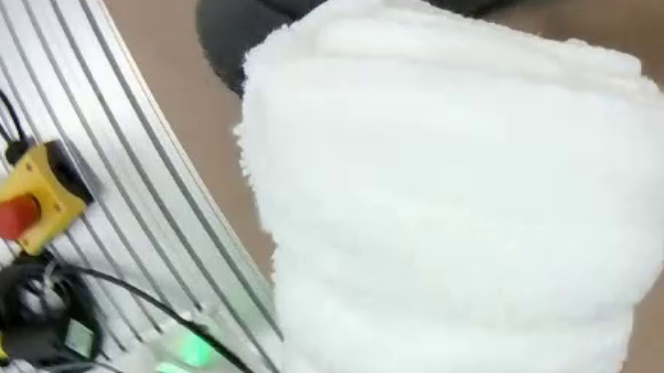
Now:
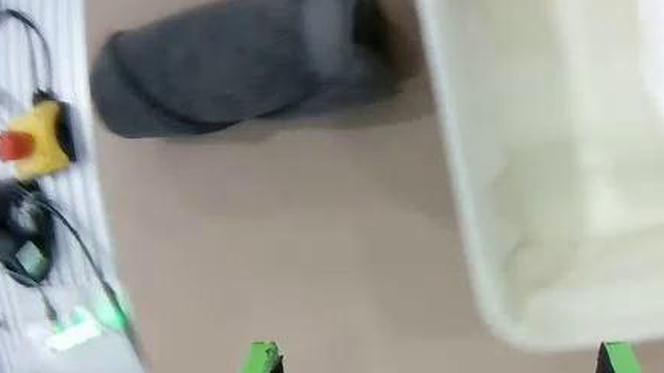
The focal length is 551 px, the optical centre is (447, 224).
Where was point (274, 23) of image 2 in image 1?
out of view
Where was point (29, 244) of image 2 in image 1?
[73, 322]
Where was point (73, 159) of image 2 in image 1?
[90, 199]
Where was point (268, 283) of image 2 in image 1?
hidden
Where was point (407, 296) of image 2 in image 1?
hidden
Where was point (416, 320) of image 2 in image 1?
hidden
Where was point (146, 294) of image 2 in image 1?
hidden
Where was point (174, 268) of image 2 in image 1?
hidden
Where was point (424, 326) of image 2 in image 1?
hidden
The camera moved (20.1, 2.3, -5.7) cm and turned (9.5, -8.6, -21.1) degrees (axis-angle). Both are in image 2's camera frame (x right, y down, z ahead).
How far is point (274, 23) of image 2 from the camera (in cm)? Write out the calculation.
Match in image 1: out of view, so can't triangulate
Depth by eye ≈ 28.7 cm
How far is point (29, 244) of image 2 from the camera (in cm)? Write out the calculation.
Match in image 1: (73, 322)
Lens distortion: too large to triangulate
Depth by eye ≈ 56.8 cm
